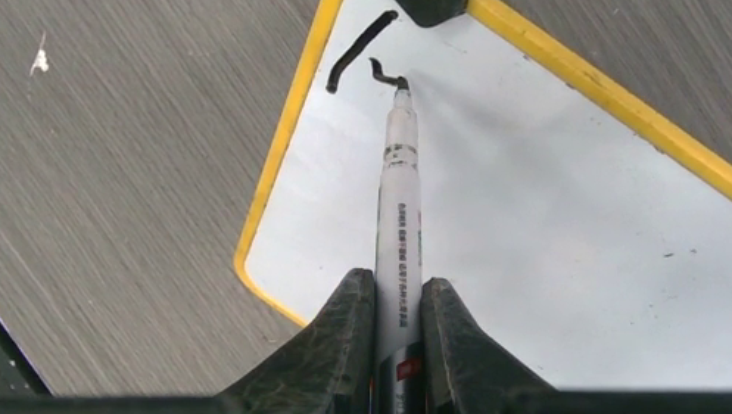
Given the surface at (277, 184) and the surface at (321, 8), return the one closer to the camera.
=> surface at (321, 8)
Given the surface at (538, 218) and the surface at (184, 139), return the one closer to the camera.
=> surface at (538, 218)
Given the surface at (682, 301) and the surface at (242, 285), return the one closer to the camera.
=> surface at (682, 301)
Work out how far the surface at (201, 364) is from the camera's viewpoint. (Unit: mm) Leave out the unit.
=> 350
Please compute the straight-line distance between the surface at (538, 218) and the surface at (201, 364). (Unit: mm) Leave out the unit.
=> 225
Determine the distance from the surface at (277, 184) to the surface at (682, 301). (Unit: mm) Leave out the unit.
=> 153
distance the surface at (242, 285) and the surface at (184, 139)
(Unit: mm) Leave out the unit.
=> 83
